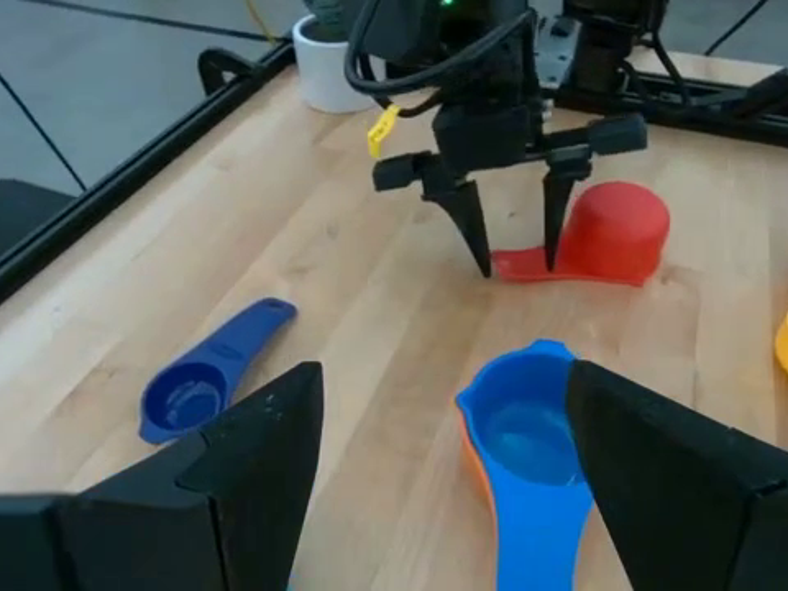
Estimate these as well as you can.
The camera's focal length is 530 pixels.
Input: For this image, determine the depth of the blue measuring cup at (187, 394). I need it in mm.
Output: The depth is 339 millimeters.
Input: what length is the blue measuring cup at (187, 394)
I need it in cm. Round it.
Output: 13 centimeters, roughly.
